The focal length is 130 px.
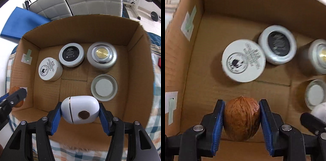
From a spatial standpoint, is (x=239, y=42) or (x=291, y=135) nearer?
(x=291, y=135)

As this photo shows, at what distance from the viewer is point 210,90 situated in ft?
0.747

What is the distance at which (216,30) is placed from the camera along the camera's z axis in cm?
23.4

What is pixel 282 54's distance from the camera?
22.7 centimetres

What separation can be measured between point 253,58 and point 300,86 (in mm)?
127

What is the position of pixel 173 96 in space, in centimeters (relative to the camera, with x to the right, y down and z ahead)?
(-10.6, 2.6, 17.3)

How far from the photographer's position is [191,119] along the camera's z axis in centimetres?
21.8

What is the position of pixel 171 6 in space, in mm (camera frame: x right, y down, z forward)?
(-162, -158, 220)

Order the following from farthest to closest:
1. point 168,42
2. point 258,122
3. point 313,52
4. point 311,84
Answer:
point 311,84 → point 313,52 → point 168,42 → point 258,122

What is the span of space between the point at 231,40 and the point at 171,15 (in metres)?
0.144

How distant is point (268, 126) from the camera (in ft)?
0.260

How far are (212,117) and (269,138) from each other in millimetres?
41

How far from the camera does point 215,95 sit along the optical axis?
229mm

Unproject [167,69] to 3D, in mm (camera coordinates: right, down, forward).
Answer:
(-96, -12, 141)

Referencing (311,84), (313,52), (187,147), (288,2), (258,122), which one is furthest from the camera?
(311,84)

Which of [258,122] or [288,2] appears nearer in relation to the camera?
[258,122]

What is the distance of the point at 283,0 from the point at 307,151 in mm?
205

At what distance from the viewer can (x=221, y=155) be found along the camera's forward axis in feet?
0.559

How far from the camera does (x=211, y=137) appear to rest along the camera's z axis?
2.82 inches

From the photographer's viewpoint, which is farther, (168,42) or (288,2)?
(288,2)

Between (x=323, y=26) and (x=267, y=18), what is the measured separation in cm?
12.0

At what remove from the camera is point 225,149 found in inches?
7.56

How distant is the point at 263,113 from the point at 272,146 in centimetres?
3.2
